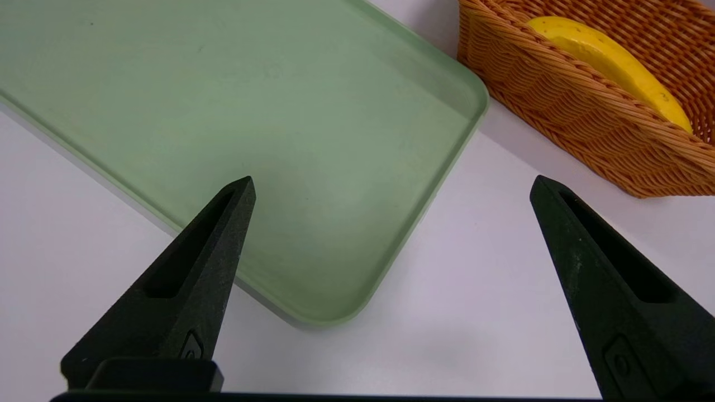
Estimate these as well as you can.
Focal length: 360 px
The distance from the camera to point (210, 113) is 10.5 inches.
Point (64, 238) appears at a camera distance of 8.4 inches.
From where the picture was taken, point (285, 276) is about 9.2 inches away.
Seen from the camera, point (612, 76) lies at a depth of 13.2 inches.
